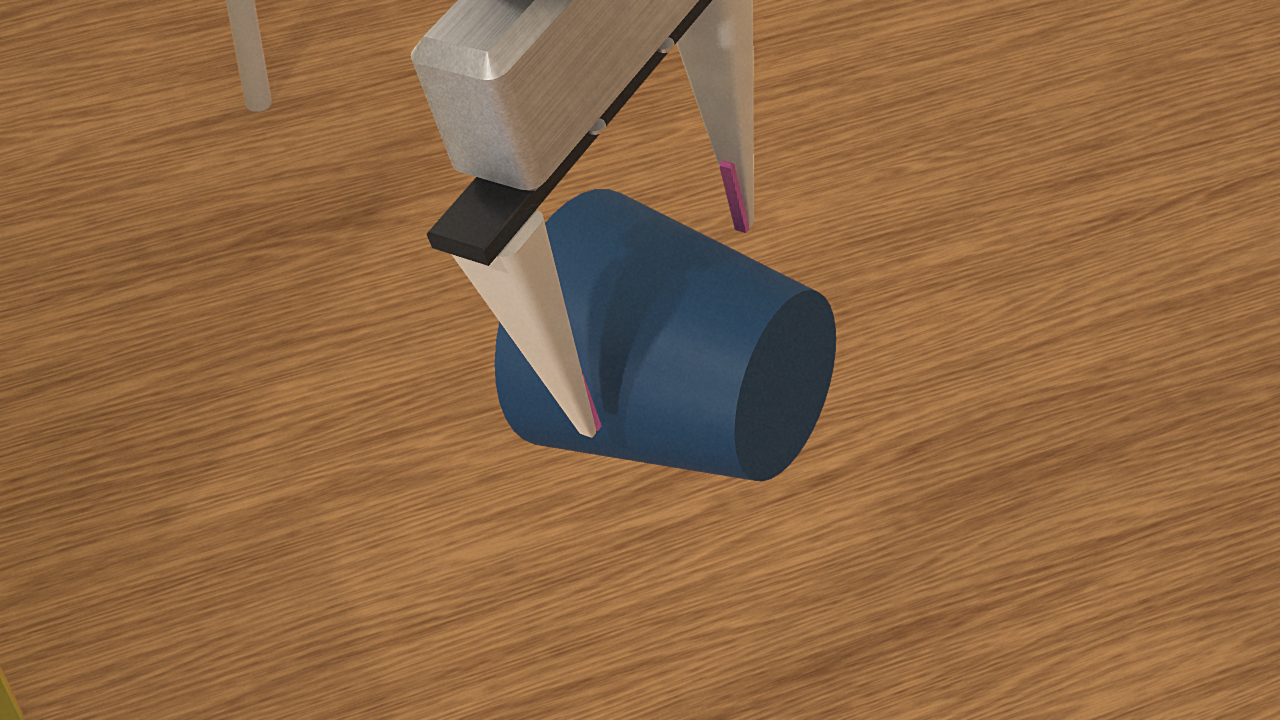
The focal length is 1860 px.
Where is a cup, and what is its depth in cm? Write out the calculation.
Pixel: (675, 346)
Opposite edges: (618, 458), (718, 242)
Span in the image = √((718 − 618)² + (458 − 242)²) = 238 px
True span ≈ 7.1 cm
Depth = focal length × true span ÷ span in the image = 1860 × 7.1 ÷ 238 = 55.5 cm
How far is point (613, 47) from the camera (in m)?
0.466
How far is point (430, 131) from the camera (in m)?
1.956
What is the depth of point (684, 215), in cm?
188.9
